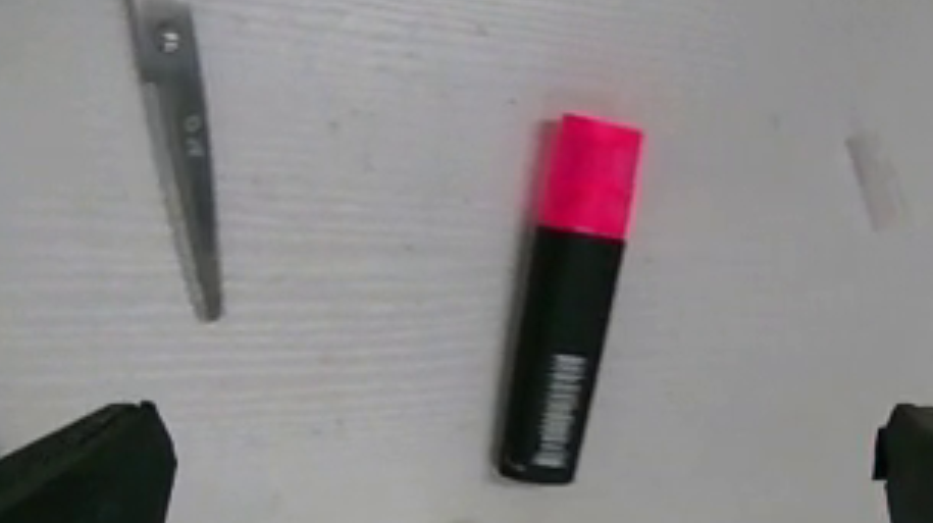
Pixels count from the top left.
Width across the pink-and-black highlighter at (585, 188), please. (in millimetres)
I'd say 24 millimetres.

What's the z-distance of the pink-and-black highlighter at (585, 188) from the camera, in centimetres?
Depth: 33.3 centimetres.

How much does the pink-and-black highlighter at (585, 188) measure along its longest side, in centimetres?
I'd guess 10.2 centimetres.

